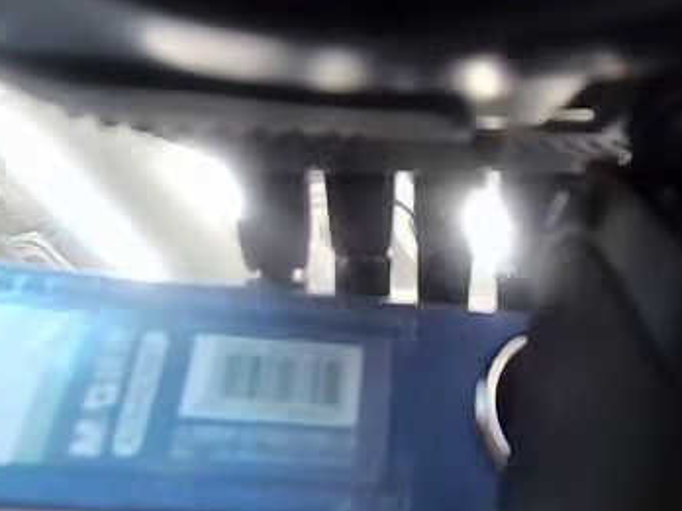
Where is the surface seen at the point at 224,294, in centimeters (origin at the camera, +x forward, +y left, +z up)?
(10.2, 2.0, -0.7)

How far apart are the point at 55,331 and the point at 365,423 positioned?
50 mm

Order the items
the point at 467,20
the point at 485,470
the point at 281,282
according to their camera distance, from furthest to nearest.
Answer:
the point at 281,282, the point at 485,470, the point at 467,20

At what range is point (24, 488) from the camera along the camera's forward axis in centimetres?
8.6

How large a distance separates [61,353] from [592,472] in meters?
0.078

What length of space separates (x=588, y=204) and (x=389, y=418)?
45mm

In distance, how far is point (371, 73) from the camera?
0.174ft

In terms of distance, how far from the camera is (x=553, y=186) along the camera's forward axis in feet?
0.254

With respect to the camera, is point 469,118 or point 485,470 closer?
point 469,118

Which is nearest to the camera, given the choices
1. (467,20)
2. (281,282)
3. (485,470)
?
(467,20)

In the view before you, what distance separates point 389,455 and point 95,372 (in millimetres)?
46

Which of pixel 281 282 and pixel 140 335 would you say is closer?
pixel 140 335

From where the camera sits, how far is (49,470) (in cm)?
8.6

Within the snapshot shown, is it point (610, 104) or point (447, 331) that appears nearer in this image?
point (610, 104)

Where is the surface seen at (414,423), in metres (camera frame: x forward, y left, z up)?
(0.085, -0.011, -0.026)

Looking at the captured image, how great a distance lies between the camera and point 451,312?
0.323ft

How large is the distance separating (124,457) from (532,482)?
57 millimetres

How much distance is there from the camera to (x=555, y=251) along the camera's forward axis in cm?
6.4

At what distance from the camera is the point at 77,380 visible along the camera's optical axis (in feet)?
0.298

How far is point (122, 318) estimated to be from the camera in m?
0.098

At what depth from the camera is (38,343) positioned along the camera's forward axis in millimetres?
94

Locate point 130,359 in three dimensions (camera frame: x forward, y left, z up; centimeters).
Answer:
(9.3, 3.2, -1.6)
